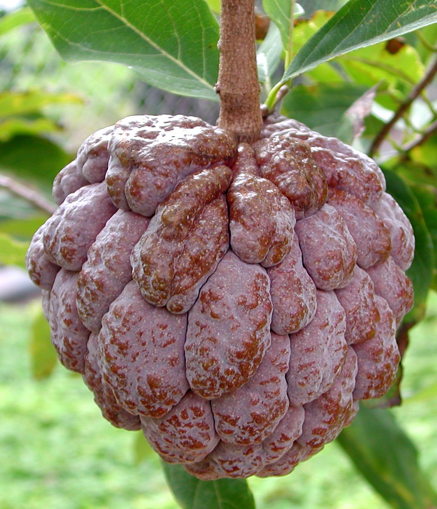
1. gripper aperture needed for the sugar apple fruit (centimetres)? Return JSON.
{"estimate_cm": 8.5}
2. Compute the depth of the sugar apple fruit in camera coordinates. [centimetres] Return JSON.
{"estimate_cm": 18.3}
